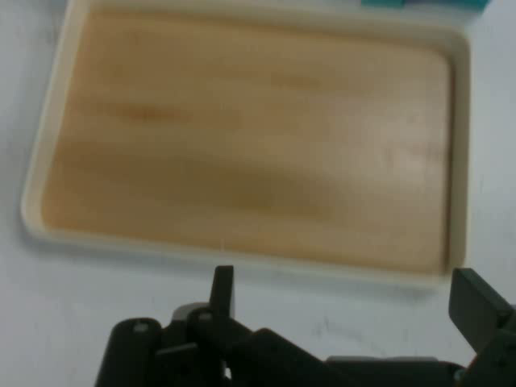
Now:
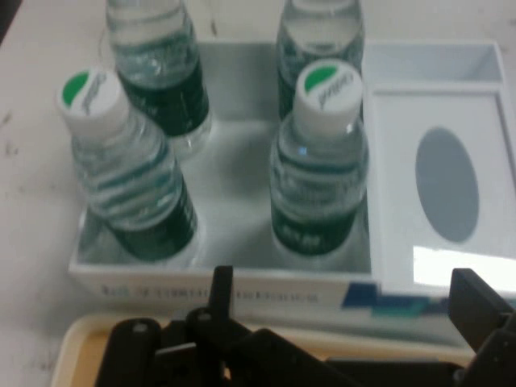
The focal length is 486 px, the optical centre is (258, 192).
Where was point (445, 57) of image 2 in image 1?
out of view
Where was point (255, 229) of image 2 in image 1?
out of view
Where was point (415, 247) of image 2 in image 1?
out of view
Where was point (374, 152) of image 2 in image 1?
out of view
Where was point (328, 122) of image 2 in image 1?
out of view
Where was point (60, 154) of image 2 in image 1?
out of view
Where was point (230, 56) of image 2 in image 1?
out of view
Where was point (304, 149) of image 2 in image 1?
out of view
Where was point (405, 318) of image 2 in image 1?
[386, 14]
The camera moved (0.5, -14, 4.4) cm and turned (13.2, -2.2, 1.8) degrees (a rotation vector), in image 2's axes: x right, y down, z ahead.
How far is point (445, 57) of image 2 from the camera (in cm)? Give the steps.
In image 1: out of view, so can't triangulate
Depth by eye ≈ 39.2 cm
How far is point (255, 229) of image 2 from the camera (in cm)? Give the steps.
In image 1: out of view, so can't triangulate
Depth by eye ≈ 40.0 cm
